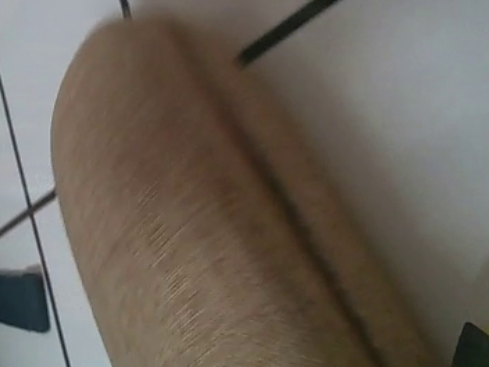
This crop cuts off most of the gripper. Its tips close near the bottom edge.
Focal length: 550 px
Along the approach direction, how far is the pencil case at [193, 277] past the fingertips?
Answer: 1.8 centimetres
